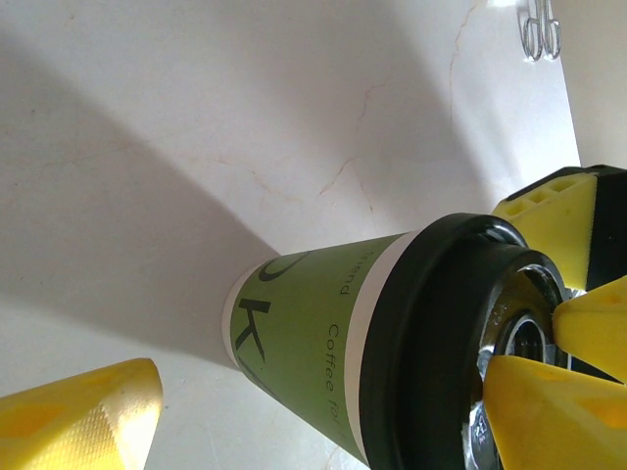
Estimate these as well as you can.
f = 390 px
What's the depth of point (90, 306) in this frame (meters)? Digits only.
0.147

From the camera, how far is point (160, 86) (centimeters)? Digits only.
16.8

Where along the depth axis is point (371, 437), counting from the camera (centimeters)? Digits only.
9.1

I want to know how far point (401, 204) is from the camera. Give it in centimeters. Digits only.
27.4

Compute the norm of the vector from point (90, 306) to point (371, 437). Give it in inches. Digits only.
4.6

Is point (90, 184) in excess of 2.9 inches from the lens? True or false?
true

